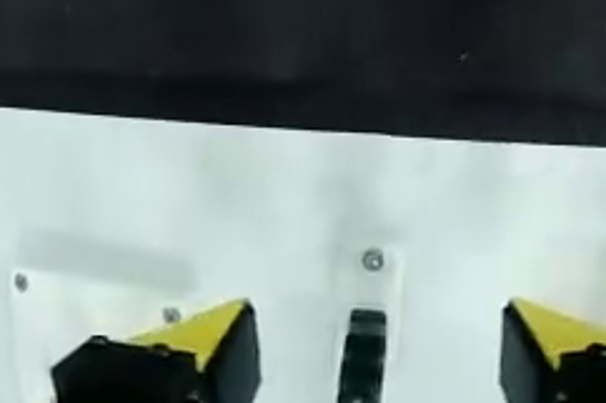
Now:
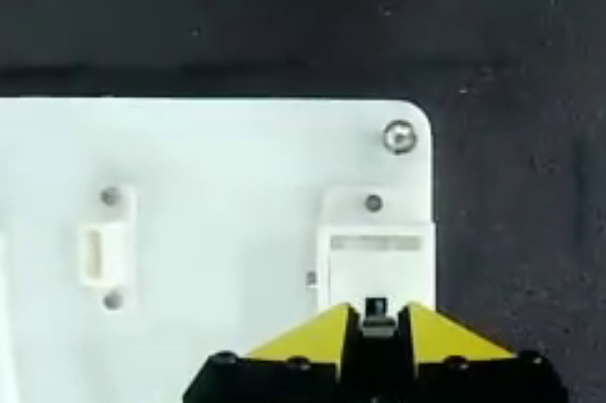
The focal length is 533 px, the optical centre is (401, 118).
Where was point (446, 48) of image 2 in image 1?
out of view
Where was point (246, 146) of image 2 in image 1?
[540, 201]
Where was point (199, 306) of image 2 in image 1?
[470, 374]
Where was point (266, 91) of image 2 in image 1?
[548, 133]
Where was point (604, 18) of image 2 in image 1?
out of view
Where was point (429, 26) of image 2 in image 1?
out of view
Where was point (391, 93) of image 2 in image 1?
out of view
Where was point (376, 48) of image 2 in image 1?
out of view
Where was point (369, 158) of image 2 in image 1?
out of view
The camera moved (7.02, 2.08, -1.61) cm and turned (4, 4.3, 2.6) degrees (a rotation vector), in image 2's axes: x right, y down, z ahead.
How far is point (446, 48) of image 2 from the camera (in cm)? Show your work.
Same point in image 1: out of view, so can't triangulate
Depth ≈ 16.5 cm
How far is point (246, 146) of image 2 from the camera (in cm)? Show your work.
Same point in image 1: (540, 201)
Lens distortion: small
Without the rotation = (540, 201) rotated by (-4, -4.3, -2.6) degrees = (504, 232)
Shift in x = 504 - 246 = 258 px
Pixels from centre = 504 - 401 = 103 px
Depth = (focal length × move right - pixels from centre × move ahead) / shift = (533 × 7.02 - 103 × (-1.61)) / 258 = (3741.66 - (-165.83)) / 258 = 3907.49 / 258 = 15.1 cm
